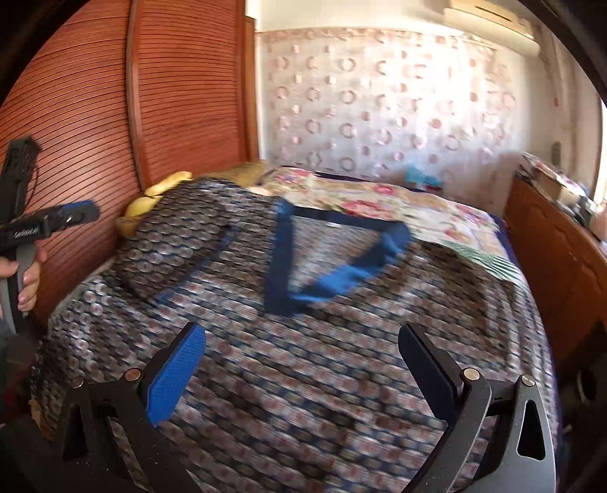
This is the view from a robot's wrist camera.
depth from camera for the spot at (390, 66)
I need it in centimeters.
135.5 centimeters
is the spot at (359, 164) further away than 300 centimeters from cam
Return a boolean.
false
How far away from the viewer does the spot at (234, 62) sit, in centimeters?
95.2 centimeters
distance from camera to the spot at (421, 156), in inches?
67.2 inches
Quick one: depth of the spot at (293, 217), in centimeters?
45.4 centimeters
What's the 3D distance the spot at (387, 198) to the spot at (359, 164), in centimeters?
87.7 centimeters
